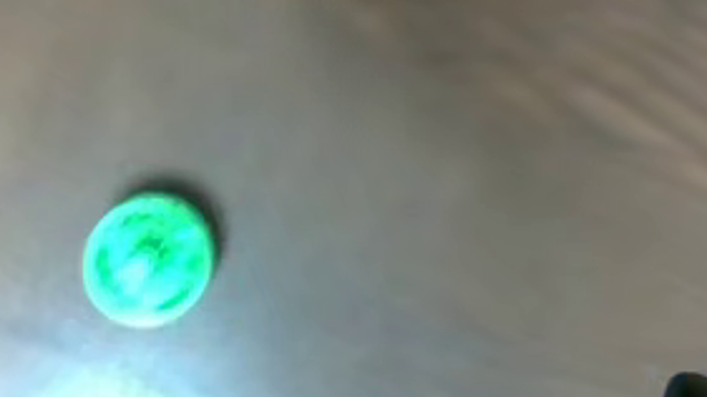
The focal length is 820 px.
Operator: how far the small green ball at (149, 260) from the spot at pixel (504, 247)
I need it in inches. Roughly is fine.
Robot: 6
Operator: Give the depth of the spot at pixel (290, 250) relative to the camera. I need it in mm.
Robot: 362
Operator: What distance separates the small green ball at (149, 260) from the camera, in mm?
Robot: 333
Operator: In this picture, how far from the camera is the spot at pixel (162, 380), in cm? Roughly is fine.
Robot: 36
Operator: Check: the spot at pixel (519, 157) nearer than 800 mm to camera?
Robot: yes
